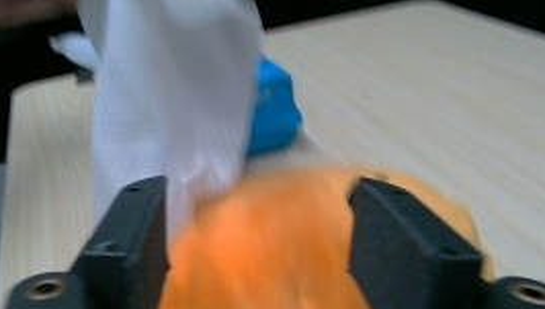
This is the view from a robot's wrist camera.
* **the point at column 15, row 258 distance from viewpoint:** 275 mm
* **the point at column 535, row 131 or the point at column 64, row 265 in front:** the point at column 64, row 265
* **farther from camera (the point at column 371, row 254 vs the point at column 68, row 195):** the point at column 68, row 195
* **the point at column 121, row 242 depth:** 69 mm
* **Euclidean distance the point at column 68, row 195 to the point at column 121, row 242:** 295 mm
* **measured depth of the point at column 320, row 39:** 593 mm
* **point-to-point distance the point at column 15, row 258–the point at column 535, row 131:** 409 mm
